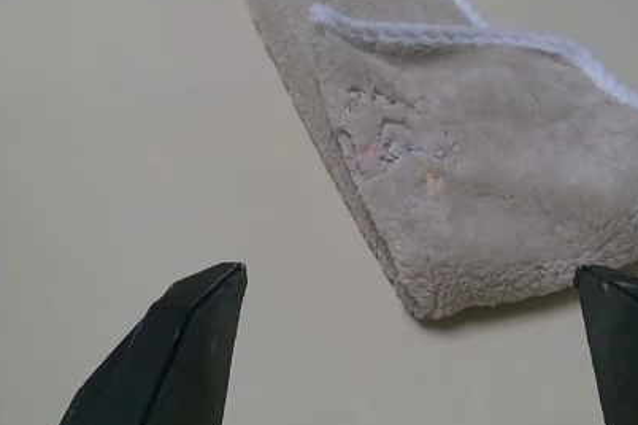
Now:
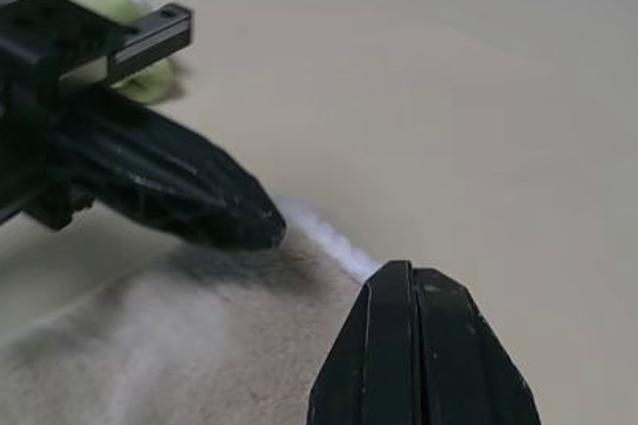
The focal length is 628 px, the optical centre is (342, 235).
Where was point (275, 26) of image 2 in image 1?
out of view
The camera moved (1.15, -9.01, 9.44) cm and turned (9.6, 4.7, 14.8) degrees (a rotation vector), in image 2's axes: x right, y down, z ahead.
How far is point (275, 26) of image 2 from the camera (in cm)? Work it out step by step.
Same point in image 1: out of view, so can't triangulate
Depth by eye ~ 55.6 cm
